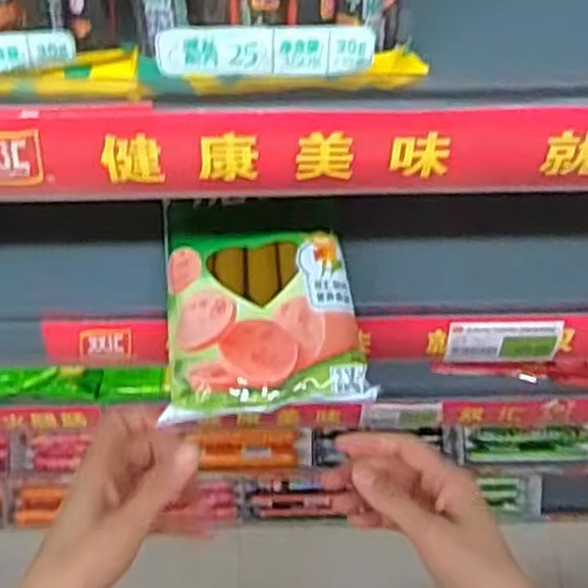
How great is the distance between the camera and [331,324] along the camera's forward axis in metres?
0.47

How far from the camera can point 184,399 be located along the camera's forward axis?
1.473ft

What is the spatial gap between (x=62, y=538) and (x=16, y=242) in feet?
0.73

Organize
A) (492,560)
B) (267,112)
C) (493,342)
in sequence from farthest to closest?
1. (493,342)
2. (492,560)
3. (267,112)

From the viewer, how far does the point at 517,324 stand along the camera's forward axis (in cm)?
54.3

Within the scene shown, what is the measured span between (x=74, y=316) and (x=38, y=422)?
26.8cm

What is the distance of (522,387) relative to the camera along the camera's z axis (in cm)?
76.3

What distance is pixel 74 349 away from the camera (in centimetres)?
53.5

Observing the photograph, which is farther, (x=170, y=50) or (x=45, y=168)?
(x=45, y=168)

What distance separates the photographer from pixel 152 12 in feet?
0.92

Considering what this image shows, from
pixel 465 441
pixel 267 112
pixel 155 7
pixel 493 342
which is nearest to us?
pixel 155 7

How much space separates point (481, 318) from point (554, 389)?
0.26 m

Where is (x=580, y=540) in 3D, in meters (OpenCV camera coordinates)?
(0.487, 0.419, 1.347)

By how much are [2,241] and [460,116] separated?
0.36 metres

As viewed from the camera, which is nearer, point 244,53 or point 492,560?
point 244,53

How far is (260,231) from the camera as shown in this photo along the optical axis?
51.2 cm

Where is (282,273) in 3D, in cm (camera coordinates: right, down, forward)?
(-0.7, -1.3, 49.7)

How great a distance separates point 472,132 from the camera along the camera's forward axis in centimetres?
31.7

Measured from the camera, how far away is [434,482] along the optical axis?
1.556 feet

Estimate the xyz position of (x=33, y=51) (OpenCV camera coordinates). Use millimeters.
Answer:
(-101, -94, 290)

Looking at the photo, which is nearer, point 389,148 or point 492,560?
point 389,148

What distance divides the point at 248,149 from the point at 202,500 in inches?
38.89

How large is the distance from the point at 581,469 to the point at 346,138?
85.9 centimetres
